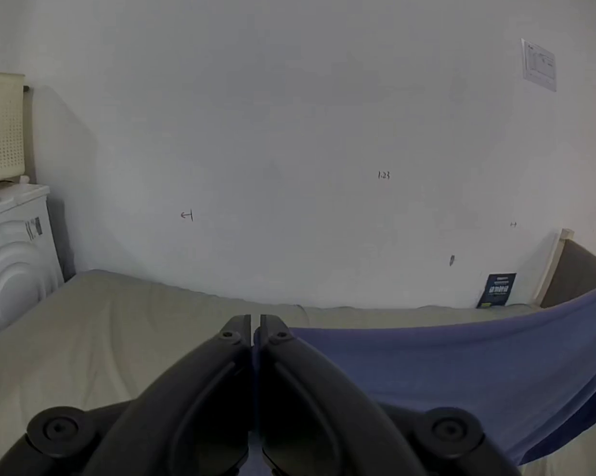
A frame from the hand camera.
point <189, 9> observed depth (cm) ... 61.9
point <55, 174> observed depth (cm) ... 84.2
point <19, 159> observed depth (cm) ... 70.2
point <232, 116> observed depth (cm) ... 76.7
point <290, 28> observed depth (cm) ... 65.8
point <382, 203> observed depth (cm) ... 87.1
